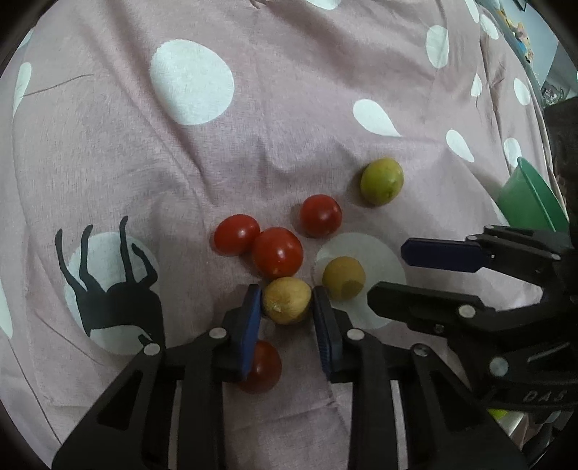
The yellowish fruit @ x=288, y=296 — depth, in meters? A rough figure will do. Approximately 0.11 m.
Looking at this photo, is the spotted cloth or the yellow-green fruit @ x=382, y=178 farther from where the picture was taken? The yellow-green fruit is deeper.
